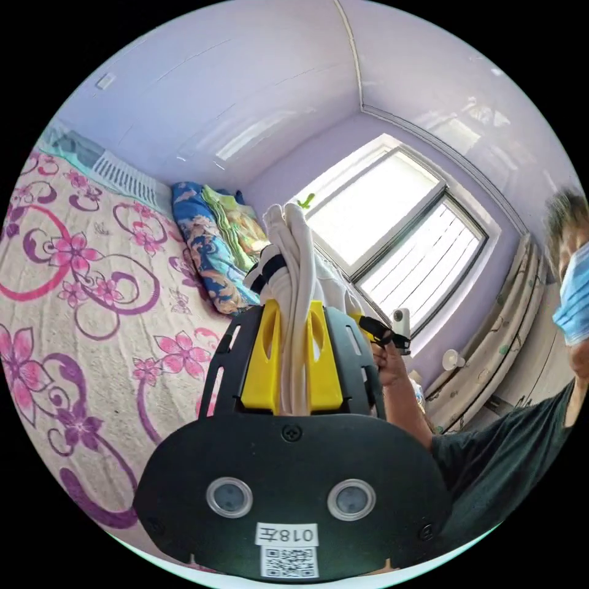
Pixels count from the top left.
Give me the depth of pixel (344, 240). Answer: 122.9 cm
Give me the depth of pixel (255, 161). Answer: 124.1 cm
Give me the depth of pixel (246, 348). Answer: 8.4 cm
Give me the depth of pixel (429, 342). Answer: 91.7 cm
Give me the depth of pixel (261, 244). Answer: 88.4 cm
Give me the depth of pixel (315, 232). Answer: 128.3 cm
